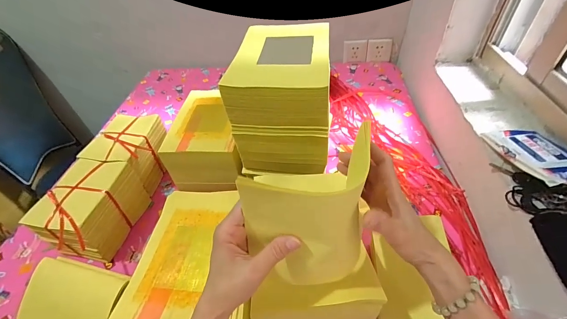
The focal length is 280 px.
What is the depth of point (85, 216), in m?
0.51
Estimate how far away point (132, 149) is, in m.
0.62
